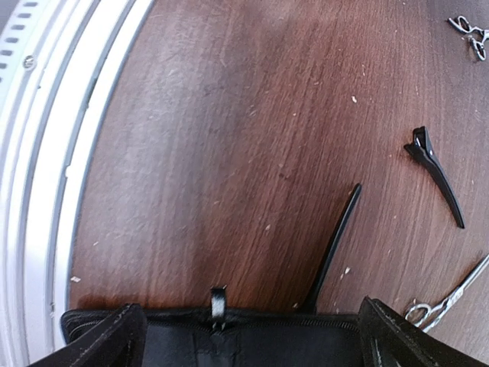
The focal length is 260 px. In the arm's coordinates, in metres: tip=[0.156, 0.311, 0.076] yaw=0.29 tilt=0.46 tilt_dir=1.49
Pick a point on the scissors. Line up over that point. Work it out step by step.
Scissors: at (425, 316)
Where the gripper would land: (233, 270)
Error right in the picture ≈ 0.181 m
Error up in the picture ≈ -0.077 m
Picture right, in the arm's axes = (cos(yaw), sin(yaw)) = (cos(0.29), sin(0.29)) = (0.958, 0.286)
Picture up, in the arm's axes = (-sin(yaw), cos(yaw)) = (-0.286, 0.958)
Move = error right * picture right + error up * picture up = 0.181 * (0.958, 0.286) + (-0.077) * (-0.286, 0.958) = (0.195, -0.022) m
New position = tip + move = (0.156, 0.311) + (0.195, -0.022) = (0.351, 0.289) m
Length of the move = sqrt(0.195^2 + (-0.022)^2) = 0.196 m
Lined up before moving (within 0.02 m)? 0.196 >= 0.02, so no
